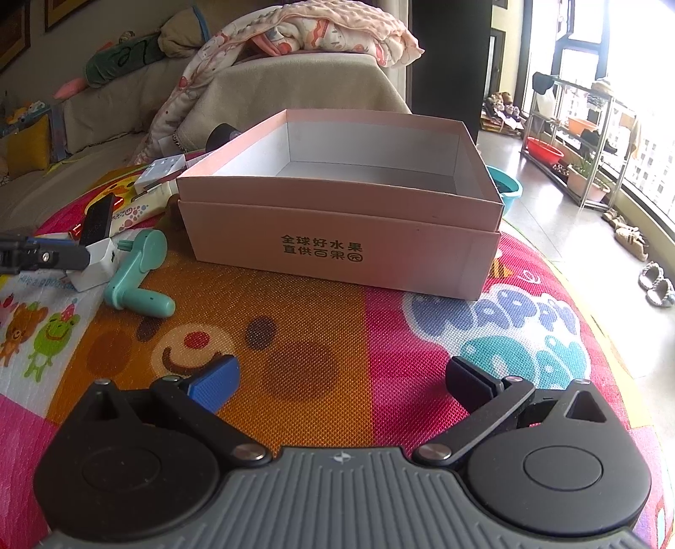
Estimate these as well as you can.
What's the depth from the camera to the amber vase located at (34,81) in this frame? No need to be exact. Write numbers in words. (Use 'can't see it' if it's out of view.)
can't see it
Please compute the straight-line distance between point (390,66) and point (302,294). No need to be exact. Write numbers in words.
Five hundred forty-five millimetres
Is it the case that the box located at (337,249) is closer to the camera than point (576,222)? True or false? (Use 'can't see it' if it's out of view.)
True
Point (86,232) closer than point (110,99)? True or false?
True
